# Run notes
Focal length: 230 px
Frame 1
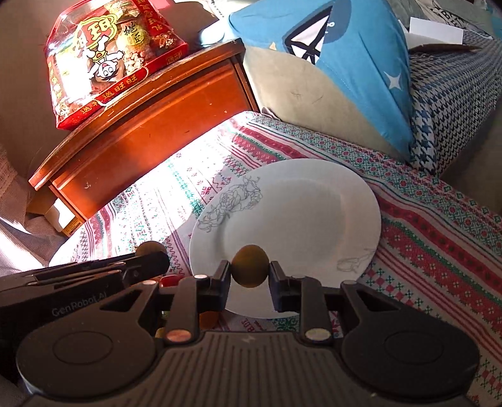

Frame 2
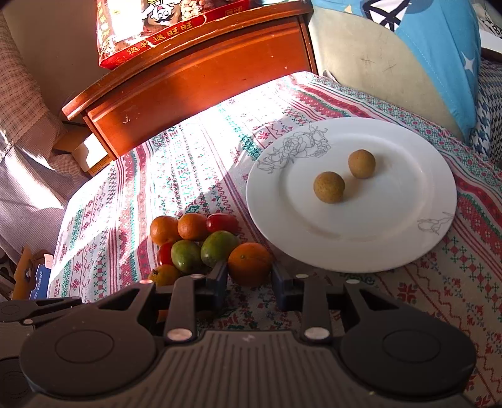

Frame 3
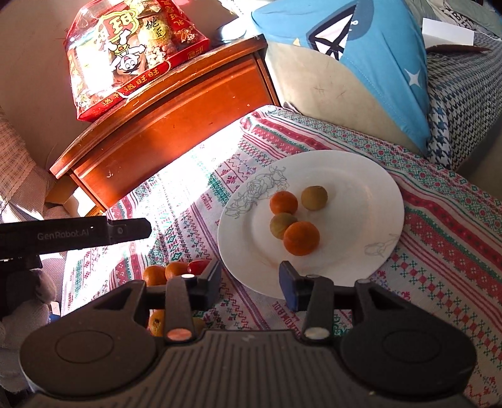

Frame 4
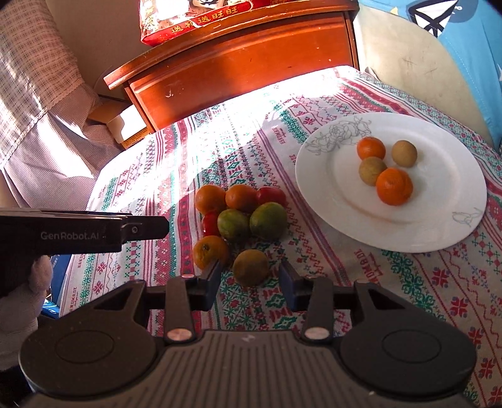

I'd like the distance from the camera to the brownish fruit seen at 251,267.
6.1 inches, roughly.
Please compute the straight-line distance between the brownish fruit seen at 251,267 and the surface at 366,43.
I get 17.9 inches.
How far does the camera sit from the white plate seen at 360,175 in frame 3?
Around 9.6 inches.
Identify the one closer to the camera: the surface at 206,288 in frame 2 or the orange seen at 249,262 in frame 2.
Going with the surface at 206,288 in frame 2.
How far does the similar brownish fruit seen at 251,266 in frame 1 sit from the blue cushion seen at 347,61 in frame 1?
Straight line: 9.2 inches.
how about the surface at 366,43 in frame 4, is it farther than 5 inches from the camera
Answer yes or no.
yes
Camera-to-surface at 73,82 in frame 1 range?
That's 15.8 inches.
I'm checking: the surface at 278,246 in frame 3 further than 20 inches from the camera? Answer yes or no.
no
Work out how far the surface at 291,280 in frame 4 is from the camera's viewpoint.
The camera is 3.9 inches from the surface at 291,280 in frame 4.
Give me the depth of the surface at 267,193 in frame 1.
Around 11.3 inches.
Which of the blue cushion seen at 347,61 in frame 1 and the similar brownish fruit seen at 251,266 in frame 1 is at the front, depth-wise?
The closer one is the similar brownish fruit.
